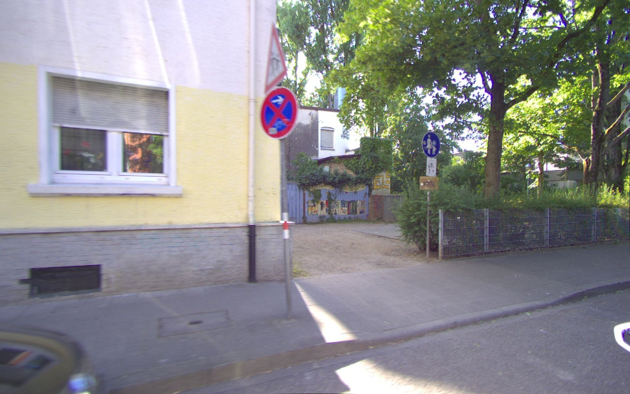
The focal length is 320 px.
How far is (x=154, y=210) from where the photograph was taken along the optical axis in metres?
4.96

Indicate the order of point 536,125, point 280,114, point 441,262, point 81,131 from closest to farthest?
point 280,114
point 81,131
point 441,262
point 536,125

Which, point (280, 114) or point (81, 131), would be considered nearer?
point (280, 114)

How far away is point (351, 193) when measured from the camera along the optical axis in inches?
744

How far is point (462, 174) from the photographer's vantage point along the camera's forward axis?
96.7ft

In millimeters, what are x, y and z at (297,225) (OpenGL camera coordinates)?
(-881, -1120, -14361)

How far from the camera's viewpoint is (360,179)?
1887 centimetres

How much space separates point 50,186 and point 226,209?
2360mm

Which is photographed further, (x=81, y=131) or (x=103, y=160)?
(x=81, y=131)

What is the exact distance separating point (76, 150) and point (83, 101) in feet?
2.32

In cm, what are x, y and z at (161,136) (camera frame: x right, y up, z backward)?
(-249, 97, -517)

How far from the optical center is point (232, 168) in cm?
545

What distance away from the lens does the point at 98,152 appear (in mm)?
5067

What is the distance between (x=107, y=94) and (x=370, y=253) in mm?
6243

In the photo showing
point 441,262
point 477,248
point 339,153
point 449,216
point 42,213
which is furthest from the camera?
point 339,153

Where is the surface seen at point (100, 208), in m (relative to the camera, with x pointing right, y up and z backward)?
(-3.13, -0.13, -4.66)

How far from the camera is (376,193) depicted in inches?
730

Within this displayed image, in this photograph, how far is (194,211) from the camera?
5209 millimetres

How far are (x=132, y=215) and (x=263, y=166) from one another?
215 cm

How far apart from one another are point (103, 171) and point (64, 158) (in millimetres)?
759

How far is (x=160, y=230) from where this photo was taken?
15.8 ft

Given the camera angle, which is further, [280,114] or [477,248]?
[477,248]

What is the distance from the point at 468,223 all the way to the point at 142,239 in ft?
22.8
